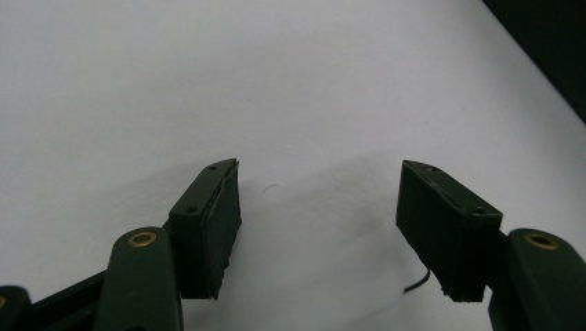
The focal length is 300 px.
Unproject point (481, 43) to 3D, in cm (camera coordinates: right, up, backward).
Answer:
(9.5, 6.2, -15.0)

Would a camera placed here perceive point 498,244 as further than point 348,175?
No

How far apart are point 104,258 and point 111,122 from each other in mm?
46

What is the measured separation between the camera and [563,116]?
0.140m

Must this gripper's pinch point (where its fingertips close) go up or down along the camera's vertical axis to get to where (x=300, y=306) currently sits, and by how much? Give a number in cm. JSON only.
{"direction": "down", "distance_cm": 4.1}

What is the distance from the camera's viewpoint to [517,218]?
0.343 ft

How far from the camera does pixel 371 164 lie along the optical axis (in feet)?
0.353

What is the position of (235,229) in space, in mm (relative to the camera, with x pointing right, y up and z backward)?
(-18, -20, -92)

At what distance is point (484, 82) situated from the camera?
0.142 metres

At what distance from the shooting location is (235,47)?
13.5 cm

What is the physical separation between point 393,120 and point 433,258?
6.6 centimetres

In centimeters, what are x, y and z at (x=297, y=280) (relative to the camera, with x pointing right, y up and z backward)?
(0.2, -4.1, -10.6)

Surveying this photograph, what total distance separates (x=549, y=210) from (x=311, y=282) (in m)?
0.102

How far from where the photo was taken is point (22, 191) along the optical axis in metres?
0.094

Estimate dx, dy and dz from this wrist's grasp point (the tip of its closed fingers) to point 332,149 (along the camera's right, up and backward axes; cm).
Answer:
(0.6, 1.4, -1.0)

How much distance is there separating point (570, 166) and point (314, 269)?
0.122 m

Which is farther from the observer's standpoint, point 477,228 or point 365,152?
point 365,152

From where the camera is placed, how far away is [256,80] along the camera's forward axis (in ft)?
0.428

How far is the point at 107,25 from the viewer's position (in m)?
0.133

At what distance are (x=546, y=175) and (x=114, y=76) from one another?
7.46 inches

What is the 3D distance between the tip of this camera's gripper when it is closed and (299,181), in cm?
0.8

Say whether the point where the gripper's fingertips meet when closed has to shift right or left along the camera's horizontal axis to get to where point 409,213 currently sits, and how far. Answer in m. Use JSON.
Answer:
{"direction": "right", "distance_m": 0.025}

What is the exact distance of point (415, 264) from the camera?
0.314 feet

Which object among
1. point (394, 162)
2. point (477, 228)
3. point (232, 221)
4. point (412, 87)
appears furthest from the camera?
point (412, 87)

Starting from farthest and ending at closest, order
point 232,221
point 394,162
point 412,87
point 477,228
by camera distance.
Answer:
point 412,87
point 394,162
point 232,221
point 477,228

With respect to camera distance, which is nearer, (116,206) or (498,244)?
(498,244)

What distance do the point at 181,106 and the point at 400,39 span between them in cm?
10.8
